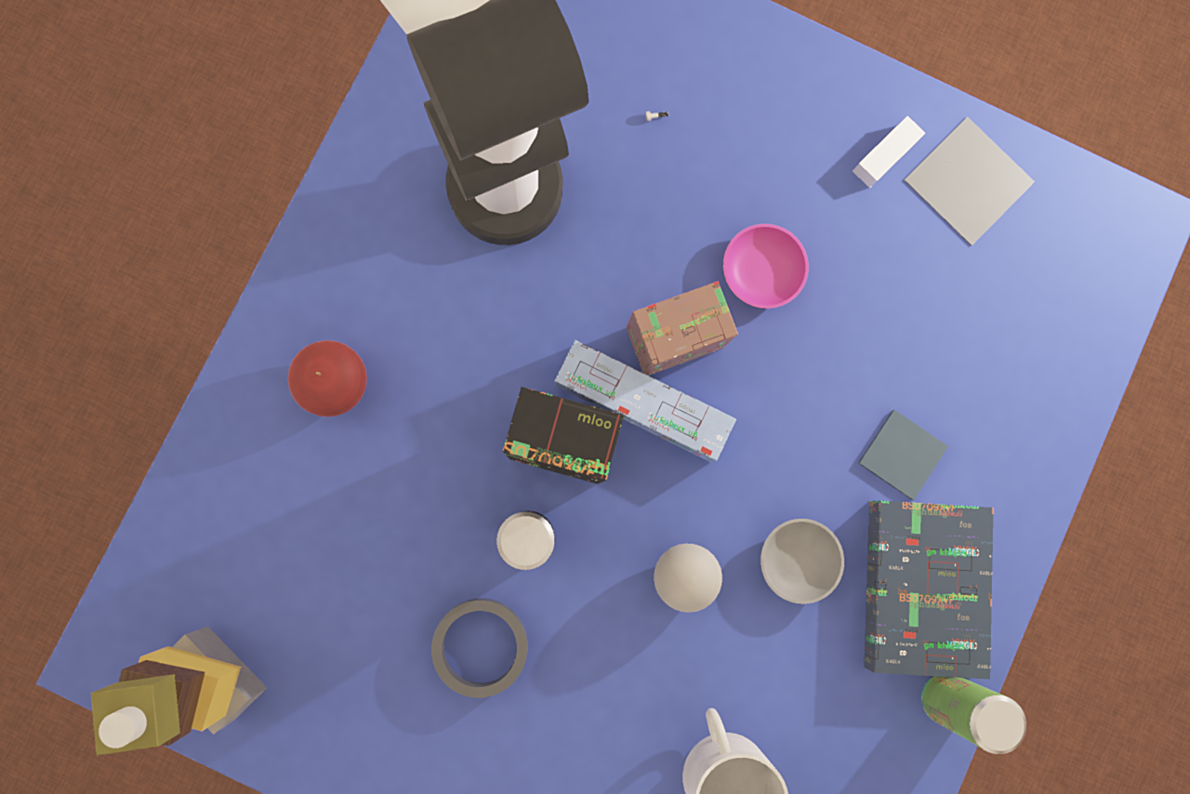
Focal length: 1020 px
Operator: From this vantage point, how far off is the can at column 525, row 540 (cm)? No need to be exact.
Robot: 94 cm
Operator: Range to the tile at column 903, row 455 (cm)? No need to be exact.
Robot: 109 cm
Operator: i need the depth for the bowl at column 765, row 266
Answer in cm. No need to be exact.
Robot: 111 cm
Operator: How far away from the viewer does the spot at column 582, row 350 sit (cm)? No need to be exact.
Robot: 106 cm
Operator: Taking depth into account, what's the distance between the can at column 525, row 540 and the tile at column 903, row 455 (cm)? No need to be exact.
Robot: 43 cm
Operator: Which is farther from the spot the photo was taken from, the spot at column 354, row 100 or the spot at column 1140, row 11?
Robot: the spot at column 1140, row 11
